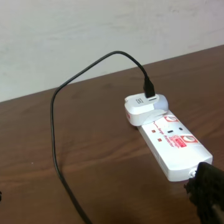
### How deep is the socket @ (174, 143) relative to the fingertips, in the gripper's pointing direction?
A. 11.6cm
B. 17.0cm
B

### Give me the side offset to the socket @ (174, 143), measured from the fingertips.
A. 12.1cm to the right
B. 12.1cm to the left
A

